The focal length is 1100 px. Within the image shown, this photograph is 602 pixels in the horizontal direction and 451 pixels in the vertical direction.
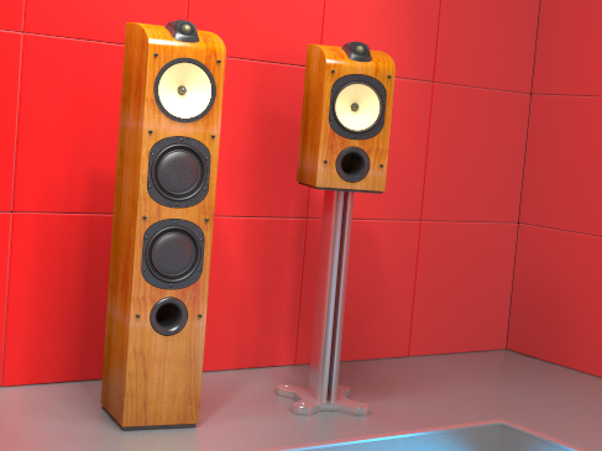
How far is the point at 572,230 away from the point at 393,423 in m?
1.30

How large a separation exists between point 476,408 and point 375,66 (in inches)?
42.7

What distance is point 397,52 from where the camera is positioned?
3793mm

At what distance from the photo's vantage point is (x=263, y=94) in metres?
3.51

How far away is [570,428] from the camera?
3.17 meters

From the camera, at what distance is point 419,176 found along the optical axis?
12.9 ft

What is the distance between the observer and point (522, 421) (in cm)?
320

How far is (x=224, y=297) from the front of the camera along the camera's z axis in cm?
352

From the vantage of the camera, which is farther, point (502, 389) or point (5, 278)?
point (502, 389)

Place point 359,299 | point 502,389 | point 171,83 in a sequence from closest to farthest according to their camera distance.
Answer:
point 171,83 < point 502,389 < point 359,299

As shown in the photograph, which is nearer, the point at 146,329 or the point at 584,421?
the point at 146,329

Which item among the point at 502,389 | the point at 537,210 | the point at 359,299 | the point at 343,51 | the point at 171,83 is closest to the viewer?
the point at 171,83

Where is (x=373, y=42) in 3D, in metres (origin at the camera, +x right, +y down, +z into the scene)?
(0.25, -0.62, 3.73)

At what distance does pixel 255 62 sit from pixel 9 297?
1.05 m

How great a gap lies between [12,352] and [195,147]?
86cm

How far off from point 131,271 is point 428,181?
4.88 ft

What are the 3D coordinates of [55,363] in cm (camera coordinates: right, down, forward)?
(-72, 40, 323)

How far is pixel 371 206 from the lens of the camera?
381cm

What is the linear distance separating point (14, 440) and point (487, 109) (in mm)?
2183

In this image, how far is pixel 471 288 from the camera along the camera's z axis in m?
4.13

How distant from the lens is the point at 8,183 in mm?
3083

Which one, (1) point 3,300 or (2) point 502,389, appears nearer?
(1) point 3,300

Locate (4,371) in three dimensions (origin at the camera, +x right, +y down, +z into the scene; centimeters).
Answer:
(-84, 41, 315)
